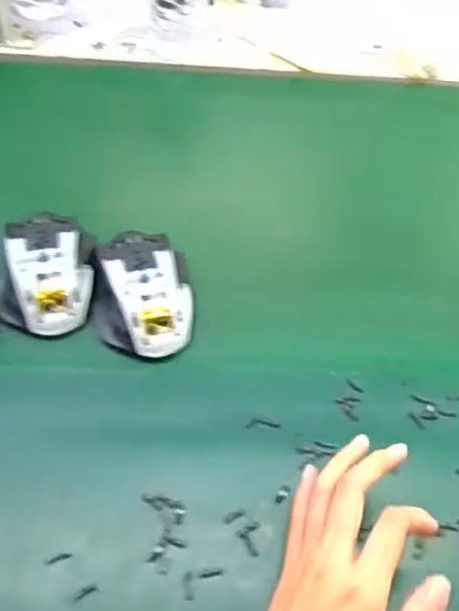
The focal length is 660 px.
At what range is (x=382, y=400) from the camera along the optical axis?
0.489m

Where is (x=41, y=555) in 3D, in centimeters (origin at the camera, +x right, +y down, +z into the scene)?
(-10.8, 14.2, 42.2)

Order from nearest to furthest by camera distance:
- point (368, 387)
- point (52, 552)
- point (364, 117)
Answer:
point (52, 552) → point (368, 387) → point (364, 117)

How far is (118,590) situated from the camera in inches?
16.33

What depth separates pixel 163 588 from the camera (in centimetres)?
41.5

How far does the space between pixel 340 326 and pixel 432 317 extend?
130mm

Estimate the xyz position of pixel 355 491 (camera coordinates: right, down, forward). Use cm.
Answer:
(7.0, 10.1, 38.1)

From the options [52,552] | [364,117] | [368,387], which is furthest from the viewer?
[364,117]

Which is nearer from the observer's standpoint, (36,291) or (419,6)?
(36,291)

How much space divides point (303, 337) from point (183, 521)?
0.503 meters

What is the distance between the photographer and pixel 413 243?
0.908m

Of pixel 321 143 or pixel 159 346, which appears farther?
pixel 321 143

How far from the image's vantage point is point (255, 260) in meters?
0.904

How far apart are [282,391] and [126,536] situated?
141 millimetres

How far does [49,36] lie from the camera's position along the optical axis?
768 millimetres

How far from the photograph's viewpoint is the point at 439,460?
18.21 inches

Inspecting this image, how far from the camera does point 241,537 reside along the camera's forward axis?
431mm

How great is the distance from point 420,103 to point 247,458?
0.595 metres

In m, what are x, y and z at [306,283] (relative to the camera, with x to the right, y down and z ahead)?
(0.106, -0.032, 0.917)

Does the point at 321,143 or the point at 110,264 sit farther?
the point at 321,143

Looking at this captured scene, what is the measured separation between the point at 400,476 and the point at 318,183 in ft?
1.726

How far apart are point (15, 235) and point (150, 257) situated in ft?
0.362

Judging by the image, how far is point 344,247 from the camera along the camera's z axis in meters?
0.918
